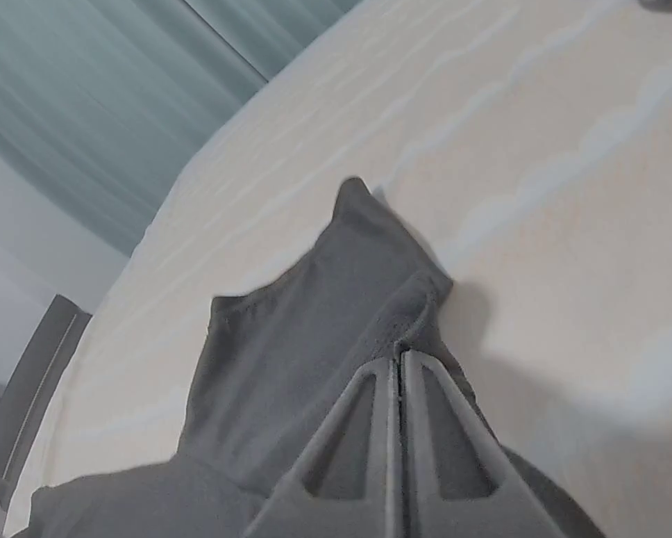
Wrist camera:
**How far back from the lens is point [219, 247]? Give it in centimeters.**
35.6 centimeters

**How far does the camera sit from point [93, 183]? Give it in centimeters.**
187.1 centimeters

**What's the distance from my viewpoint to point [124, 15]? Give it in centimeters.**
110.9 centimeters

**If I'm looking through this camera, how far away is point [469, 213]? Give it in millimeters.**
136 millimeters

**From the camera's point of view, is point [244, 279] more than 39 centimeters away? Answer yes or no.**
no

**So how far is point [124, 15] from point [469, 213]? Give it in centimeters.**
163.9 centimeters

